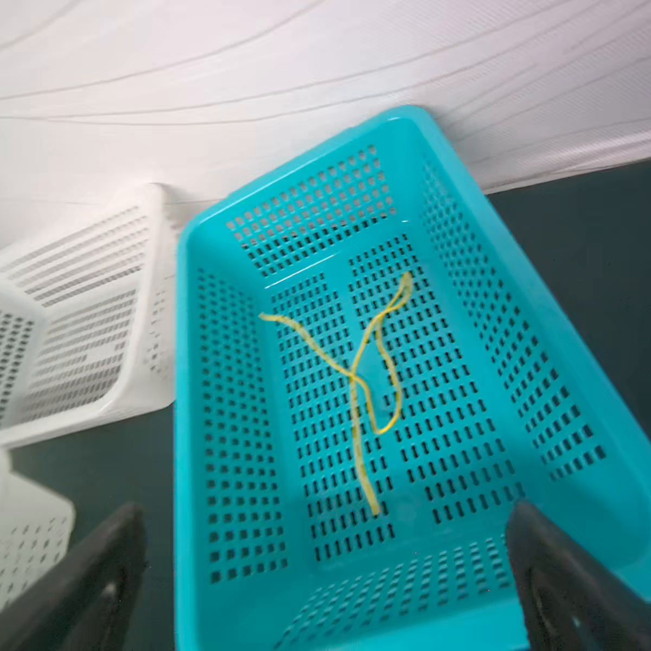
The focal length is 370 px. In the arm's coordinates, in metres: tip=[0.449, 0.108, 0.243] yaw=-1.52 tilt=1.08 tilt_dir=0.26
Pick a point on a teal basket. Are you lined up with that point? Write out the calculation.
Teal basket: pixel (604, 451)
Going straight down, the gripper lands at: (427, 549)
Gap right in the image ≈ 0.103 m
Gap up in the image ≈ 0.035 m
Image right, in the arm's axes = (cos(yaw), sin(yaw)) = (cos(-1.52), sin(-1.52)) = (0.051, -0.999)
Image up, in the arm's axes = (-sin(yaw), cos(yaw)) = (0.999, 0.051)
Move = gap right × image right + gap up × image up = 0.103 × (0.051, -0.999) + 0.035 × (0.999, 0.051) = (0.040, -0.101) m
New position = tip + move = (0.449, 0.108) + (0.040, -0.101) = (0.489, 0.007) m
Distance to move = √(0.040² + (-0.101)²) = 0.109 m
Lined up (within 0.02 m)? 0.109 ≥ 0.02, so no
